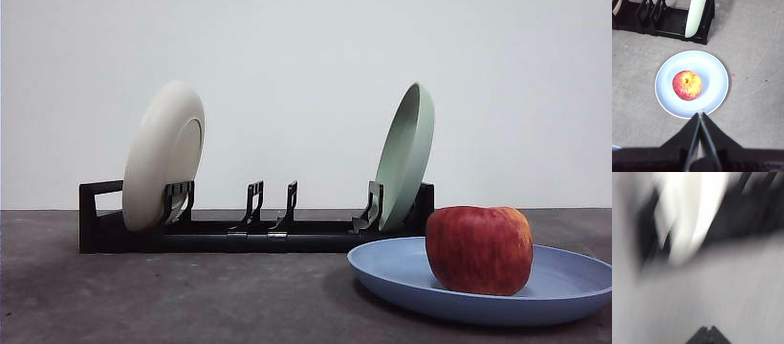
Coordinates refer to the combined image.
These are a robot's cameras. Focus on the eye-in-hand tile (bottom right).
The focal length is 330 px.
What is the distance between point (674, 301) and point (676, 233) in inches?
3.64

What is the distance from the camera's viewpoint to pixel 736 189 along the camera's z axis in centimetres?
53.5

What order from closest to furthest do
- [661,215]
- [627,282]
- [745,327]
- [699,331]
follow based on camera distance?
[699,331], [745,327], [627,282], [661,215]

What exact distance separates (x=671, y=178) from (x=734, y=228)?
0.12 metres

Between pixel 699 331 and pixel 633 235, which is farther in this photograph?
pixel 633 235

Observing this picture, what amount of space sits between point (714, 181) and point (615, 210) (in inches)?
9.41

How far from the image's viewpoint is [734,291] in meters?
0.44

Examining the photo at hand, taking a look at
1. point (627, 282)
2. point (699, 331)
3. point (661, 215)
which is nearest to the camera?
point (699, 331)

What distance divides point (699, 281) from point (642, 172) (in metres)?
0.25

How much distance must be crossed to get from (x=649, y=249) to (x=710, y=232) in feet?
0.30

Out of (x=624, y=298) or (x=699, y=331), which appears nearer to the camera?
(x=699, y=331)

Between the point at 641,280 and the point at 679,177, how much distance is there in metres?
0.16

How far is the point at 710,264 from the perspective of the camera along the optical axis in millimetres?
467

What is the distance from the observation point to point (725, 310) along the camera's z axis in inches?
16.66

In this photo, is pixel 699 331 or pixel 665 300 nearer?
pixel 699 331

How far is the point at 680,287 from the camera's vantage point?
445 millimetres

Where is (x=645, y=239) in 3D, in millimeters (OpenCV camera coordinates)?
(-67, -24, 431)

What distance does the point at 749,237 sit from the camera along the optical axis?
480 millimetres

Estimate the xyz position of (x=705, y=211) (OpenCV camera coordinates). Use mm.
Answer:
(9, -51, 369)

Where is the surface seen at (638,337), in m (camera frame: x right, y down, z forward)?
(-0.072, 0.096, 0.402)

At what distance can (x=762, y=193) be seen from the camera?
1.715ft

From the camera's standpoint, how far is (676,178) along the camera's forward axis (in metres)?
0.50

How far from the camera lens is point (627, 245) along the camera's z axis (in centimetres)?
48.9
